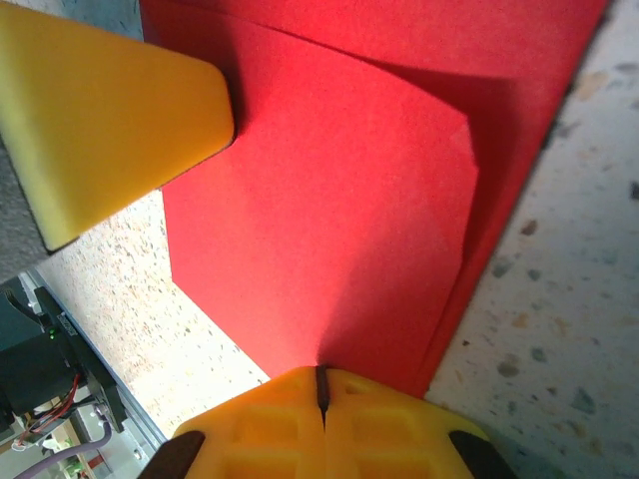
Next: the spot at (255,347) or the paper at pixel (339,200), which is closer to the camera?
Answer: the paper at pixel (339,200)
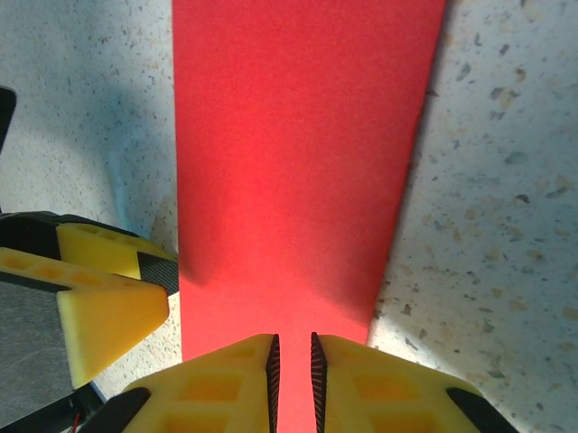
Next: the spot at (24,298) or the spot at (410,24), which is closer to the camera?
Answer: the spot at (410,24)
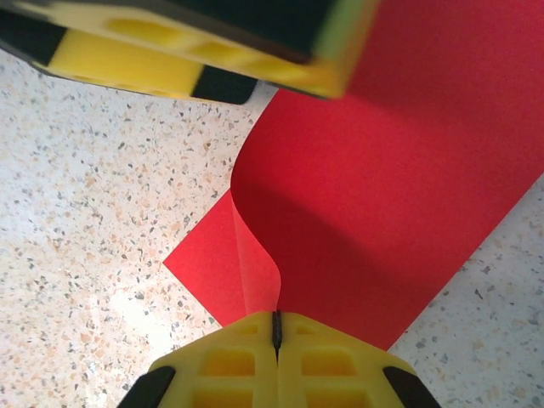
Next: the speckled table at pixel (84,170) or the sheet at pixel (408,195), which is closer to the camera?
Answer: the sheet
